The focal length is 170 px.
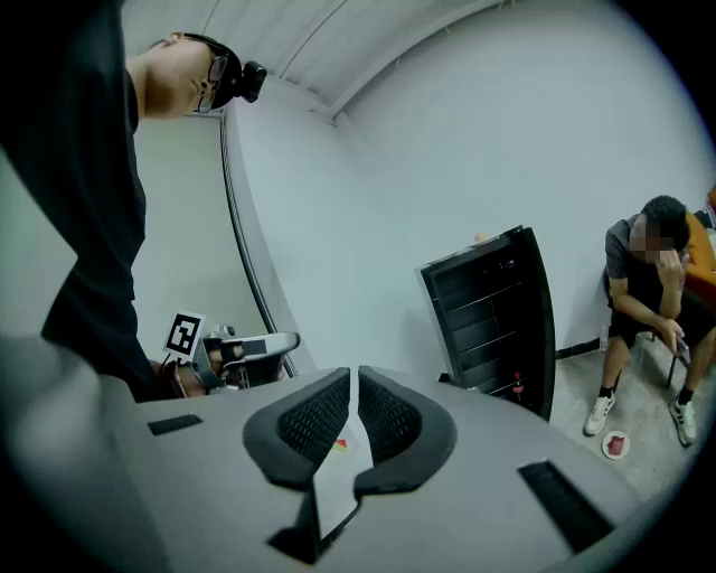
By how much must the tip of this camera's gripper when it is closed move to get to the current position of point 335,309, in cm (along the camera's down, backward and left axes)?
(5.4, -61.9, 9.3)

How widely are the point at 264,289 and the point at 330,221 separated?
51.0cm

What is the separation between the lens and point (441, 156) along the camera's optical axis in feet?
3.128

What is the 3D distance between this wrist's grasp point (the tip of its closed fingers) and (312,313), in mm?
565

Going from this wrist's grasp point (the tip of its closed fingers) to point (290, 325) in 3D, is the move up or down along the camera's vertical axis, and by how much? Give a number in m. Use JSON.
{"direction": "down", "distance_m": 0.094}

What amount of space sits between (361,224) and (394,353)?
0.838 m

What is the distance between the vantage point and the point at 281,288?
0.575 m

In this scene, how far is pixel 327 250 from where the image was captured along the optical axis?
80.7 centimetres

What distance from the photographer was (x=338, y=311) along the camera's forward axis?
2.412 feet

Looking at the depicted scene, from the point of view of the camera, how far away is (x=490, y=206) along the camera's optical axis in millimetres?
866

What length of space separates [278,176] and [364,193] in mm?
746

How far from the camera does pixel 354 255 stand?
0.937 metres

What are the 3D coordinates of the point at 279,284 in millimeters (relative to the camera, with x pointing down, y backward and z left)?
(0, -577, 284)

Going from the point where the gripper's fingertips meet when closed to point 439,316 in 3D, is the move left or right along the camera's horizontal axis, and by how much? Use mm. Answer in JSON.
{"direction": "right", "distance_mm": 280}

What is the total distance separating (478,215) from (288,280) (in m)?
1.183

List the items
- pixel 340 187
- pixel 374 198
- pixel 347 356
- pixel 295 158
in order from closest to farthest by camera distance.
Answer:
pixel 347 356 < pixel 295 158 < pixel 340 187 < pixel 374 198

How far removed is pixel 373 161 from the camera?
1251 mm

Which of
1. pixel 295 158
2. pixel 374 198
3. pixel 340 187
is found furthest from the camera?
pixel 374 198

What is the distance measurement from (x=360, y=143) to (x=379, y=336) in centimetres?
160.4

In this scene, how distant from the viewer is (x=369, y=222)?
1178 millimetres

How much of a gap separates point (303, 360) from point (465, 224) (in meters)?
1.224

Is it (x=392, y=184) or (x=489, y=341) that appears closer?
(x=489, y=341)

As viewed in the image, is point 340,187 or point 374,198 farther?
point 374,198

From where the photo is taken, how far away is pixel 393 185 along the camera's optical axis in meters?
1.210

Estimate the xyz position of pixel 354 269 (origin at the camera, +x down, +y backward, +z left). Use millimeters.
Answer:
(-84, -900, 21)

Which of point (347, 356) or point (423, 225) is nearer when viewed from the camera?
point (347, 356)

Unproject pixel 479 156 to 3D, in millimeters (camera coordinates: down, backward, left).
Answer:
(-852, -810, -802)
